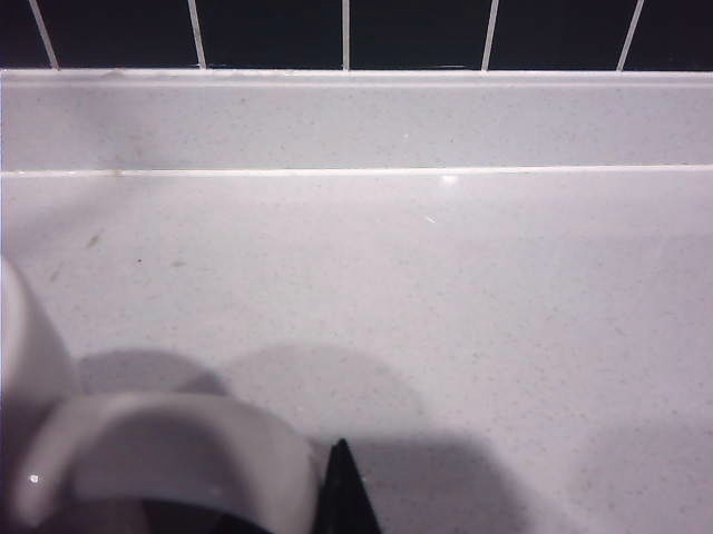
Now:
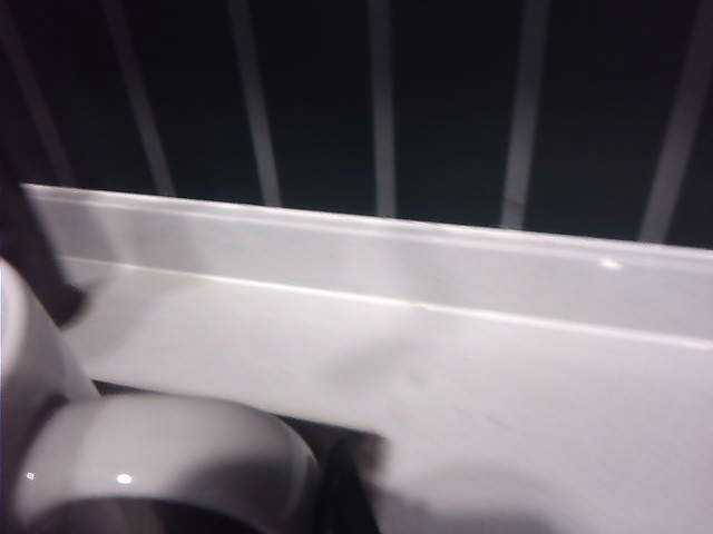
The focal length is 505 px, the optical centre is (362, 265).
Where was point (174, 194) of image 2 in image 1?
out of view
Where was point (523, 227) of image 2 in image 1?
[216, 60]
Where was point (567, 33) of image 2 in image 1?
out of view
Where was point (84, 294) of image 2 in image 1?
out of view
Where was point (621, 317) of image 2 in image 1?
[338, 155]
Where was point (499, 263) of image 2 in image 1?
[197, 104]
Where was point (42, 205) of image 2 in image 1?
out of view
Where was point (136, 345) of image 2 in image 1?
out of view
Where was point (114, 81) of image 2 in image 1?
out of view
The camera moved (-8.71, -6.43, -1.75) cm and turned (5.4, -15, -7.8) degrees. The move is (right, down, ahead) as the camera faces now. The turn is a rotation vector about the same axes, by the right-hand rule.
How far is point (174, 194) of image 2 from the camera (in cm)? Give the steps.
In image 1: out of view, so can't triangulate
Depth ≈ 35.2 cm
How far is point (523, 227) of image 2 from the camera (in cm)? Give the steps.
In image 1: (216, 60)
Lens distortion: small
Without the rotation = (216, 60) rotated by (-5.4, 15, 7.8) degrees = (378, 111)
Parallax in x = 378 - 523 = -145 px
Pixels from centre = 378 - 362 = 16 px
Depth = (focal length · move right - pixels from centre · move ahead) / parallax = (505 · (-8.71) - 16 · (-1.75)) / (-145) = (-4398.55 - (-28)) / (-145) = -4370.55 / (-145) = 30.1 cm
